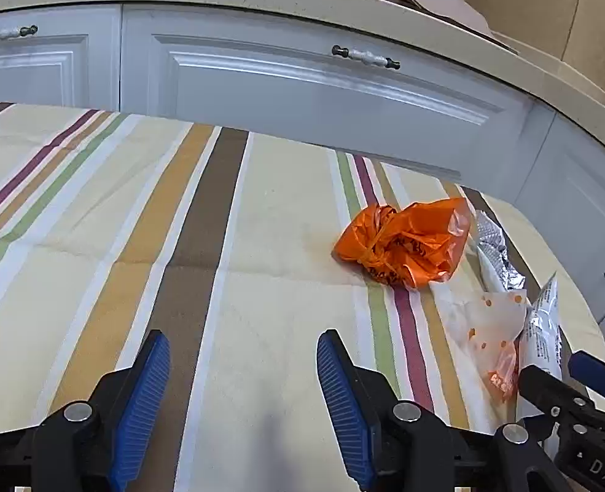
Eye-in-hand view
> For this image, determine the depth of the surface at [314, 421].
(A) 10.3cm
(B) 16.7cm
B
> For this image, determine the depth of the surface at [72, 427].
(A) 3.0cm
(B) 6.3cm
B
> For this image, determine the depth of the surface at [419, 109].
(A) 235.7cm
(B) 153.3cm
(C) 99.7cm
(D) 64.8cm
D
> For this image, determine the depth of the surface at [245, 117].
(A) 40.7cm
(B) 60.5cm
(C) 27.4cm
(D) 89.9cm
B
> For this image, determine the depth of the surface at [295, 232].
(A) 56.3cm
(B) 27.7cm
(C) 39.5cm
B
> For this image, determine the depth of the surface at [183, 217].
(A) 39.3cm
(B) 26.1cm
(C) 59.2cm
B
